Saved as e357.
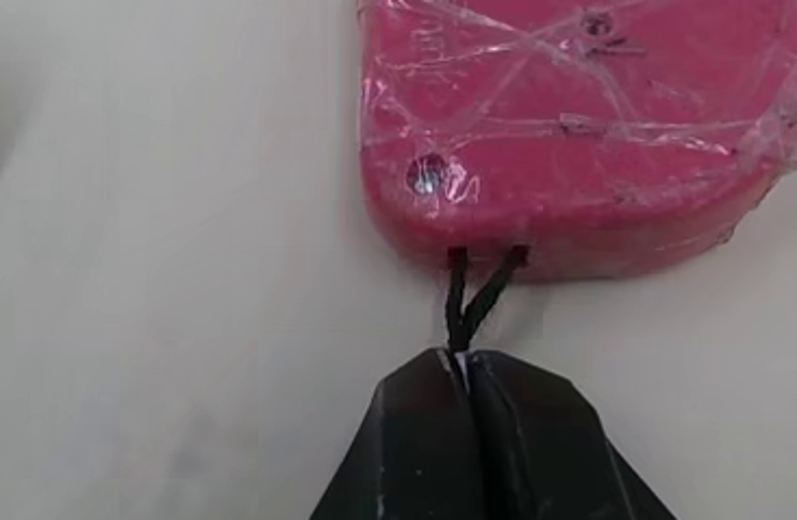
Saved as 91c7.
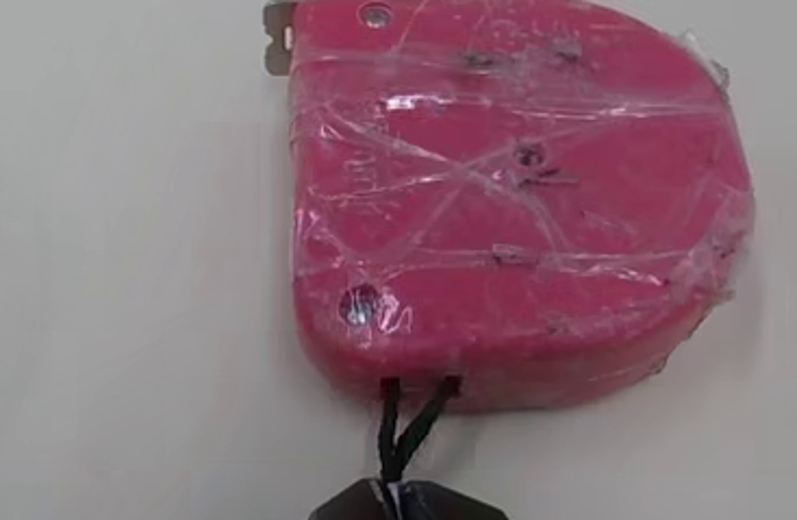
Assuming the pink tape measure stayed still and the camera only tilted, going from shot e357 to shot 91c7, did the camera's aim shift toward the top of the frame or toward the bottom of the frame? Toward the top of the frame
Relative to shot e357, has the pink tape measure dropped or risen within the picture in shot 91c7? Dropped
